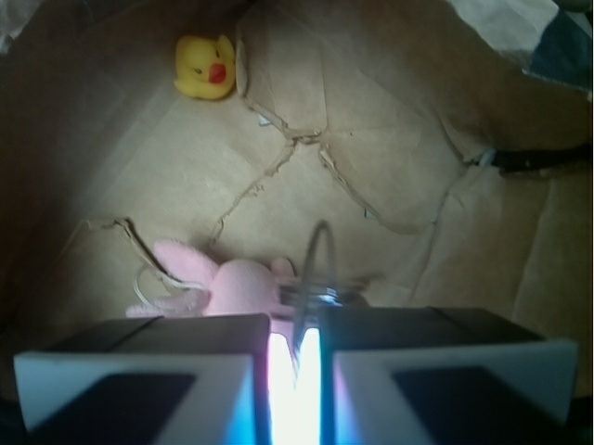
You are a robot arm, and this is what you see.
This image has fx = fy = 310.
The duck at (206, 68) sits 14.6 centimeters from the camera.
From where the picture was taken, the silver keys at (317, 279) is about 17.0 centimeters away.
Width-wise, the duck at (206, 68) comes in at 3.1 centimeters.
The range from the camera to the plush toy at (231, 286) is 13.4 centimeters.
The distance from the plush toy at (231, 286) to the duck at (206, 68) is 10.5 centimeters.
